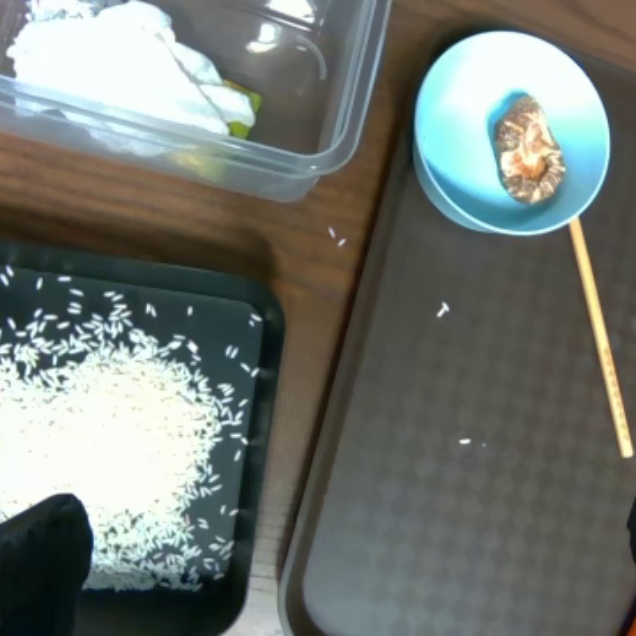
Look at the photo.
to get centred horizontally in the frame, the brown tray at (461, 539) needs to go left.
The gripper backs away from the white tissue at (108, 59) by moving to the right.
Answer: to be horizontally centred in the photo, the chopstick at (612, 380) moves left.
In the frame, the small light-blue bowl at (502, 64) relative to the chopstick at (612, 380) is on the left.
